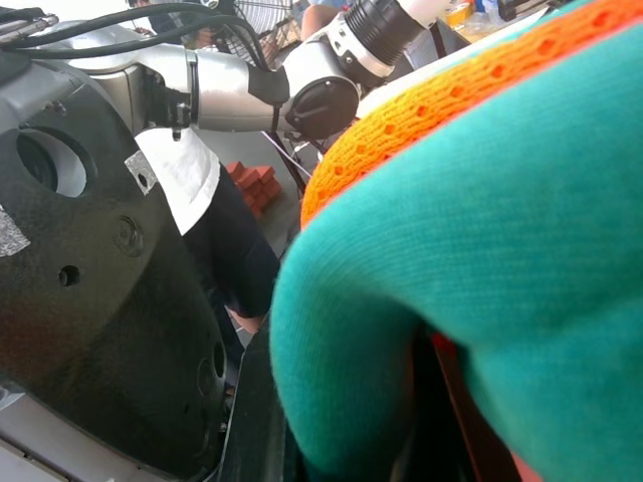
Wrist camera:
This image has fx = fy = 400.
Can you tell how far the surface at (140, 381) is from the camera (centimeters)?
21.2 centimeters

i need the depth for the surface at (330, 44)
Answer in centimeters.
34.1 centimeters

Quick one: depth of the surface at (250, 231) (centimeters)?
85.2 centimeters

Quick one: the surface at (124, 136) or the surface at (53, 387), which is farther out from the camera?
the surface at (124, 136)

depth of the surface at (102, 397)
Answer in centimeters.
18.6 centimeters

